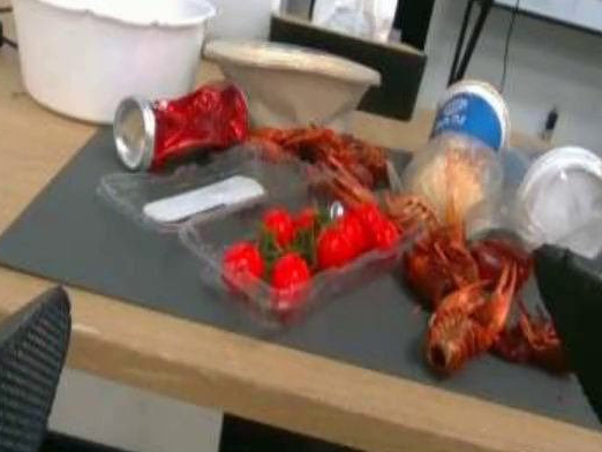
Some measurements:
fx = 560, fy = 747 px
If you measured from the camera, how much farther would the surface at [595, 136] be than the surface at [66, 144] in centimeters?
255.8cm.
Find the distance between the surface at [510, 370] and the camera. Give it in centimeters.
37.9cm.
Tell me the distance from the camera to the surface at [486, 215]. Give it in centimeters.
50.0cm.
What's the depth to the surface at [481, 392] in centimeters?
35.5cm.
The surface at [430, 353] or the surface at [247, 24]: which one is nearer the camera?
The surface at [430, 353].
